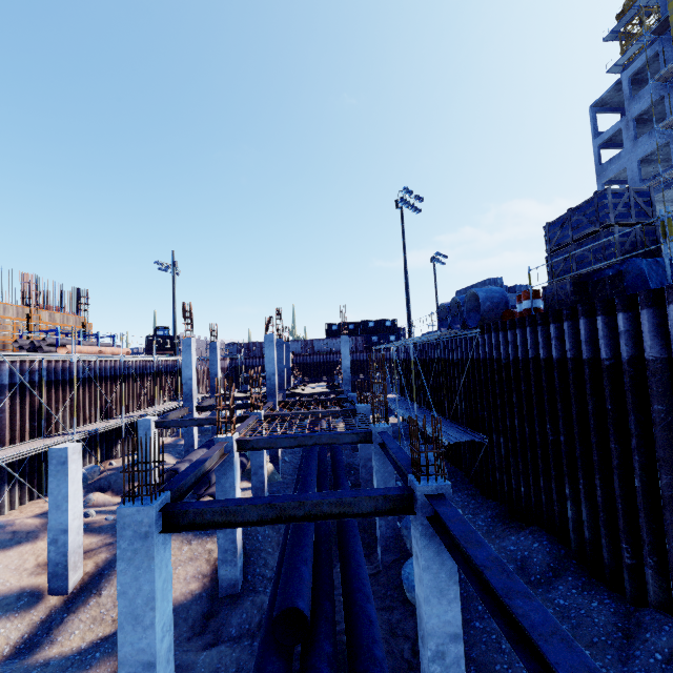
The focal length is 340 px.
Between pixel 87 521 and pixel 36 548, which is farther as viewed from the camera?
pixel 87 521

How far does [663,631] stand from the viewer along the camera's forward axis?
5.84 meters

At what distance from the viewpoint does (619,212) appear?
26.0ft

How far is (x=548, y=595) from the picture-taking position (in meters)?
7.70

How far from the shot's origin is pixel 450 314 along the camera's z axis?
1686cm

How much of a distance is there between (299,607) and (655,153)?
44477mm

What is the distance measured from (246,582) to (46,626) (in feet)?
17.3

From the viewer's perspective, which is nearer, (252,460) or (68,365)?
(252,460)

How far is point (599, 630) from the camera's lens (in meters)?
6.51

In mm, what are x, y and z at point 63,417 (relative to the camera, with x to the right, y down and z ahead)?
(-14521, 4337, 17906)

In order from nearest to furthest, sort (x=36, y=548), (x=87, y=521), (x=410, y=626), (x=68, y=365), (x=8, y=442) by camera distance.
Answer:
(x=410, y=626) → (x=36, y=548) → (x=87, y=521) → (x=8, y=442) → (x=68, y=365)

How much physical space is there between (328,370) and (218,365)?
85.6ft

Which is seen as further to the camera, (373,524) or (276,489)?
(276,489)

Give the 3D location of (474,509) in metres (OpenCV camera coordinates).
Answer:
(5.01, 6.27, 12.20)

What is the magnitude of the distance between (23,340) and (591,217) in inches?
1097

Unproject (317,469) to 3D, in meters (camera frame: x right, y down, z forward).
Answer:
(-0.84, 5.74, 14.53)

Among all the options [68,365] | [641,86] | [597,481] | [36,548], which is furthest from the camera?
[641,86]

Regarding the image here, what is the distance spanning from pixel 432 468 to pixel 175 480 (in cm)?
1082

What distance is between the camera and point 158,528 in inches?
223

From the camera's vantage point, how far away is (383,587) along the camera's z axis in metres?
9.54

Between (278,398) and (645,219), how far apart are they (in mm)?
19511

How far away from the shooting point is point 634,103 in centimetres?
3091

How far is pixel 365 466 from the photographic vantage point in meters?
15.6
